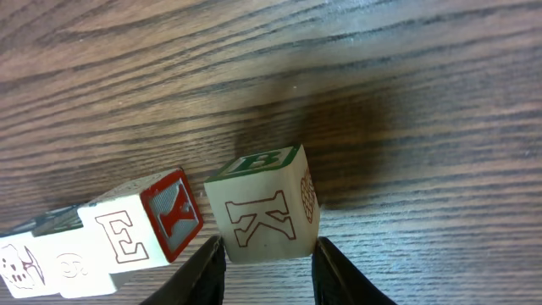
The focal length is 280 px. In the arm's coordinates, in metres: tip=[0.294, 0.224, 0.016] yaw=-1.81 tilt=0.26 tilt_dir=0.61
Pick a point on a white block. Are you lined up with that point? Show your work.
White block: at (260, 190)
Going straight down, the gripper lands at: (268, 252)
Gap right in the picture ≈ -0.001 m
Gap up in the picture ≈ 0.025 m
Picture right, in the arm's axes = (cos(yaw), sin(yaw)) = (cos(-1.81), sin(-1.81)) = (-0.237, -0.972)
Picture up, in the arm's axes = (-sin(yaw), cos(yaw)) = (0.972, -0.237)
Move = gap right × picture right + gap up × picture up = -0.001 × (-0.237, -0.972) + 0.025 × (0.972, -0.237) = (0.025, -0.005) m
Target = tip + move = (0.294, 0.224) + (0.025, -0.005) = (0.319, 0.219) m
Distance to move = √(0.025² + (-0.005)²) = 0.025 m
Lined up (within 0.02 m)? 0.025 ≥ 0.02, so no
